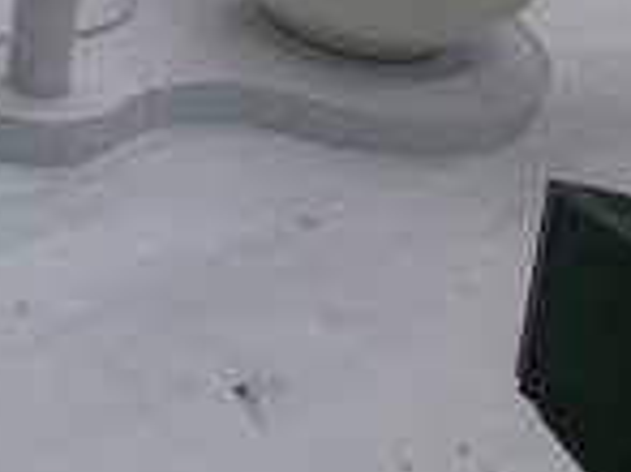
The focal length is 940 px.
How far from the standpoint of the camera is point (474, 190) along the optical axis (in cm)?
32.6

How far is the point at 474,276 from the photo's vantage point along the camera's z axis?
0.938 feet

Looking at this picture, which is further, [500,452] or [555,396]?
[500,452]

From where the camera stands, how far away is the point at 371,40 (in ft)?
1.11

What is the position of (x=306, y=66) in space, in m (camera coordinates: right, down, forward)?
(-0.004, -0.060, 0.338)

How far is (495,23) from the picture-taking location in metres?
0.34

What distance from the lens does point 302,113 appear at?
1.052 ft

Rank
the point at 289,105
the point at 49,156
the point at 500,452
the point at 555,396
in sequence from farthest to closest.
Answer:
the point at 289,105
the point at 49,156
the point at 500,452
the point at 555,396

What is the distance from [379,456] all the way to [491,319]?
68mm

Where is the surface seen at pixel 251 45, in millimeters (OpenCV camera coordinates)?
(-25, -70, 343)

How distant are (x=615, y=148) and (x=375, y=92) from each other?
4.02 inches

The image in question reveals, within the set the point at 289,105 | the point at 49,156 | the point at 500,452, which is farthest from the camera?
the point at 289,105

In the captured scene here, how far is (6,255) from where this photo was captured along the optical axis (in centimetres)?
23.5

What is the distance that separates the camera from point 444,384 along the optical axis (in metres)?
0.24

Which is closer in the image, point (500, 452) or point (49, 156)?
point (500, 452)

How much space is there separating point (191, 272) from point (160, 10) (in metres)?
0.14

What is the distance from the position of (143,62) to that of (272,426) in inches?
5.85

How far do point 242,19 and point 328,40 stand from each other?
0.04 meters

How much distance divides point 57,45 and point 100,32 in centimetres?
5.5

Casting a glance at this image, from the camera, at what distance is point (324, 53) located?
35.1 centimetres

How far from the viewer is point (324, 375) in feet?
0.77

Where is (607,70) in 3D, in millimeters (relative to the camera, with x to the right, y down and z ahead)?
(124, -73, 443)
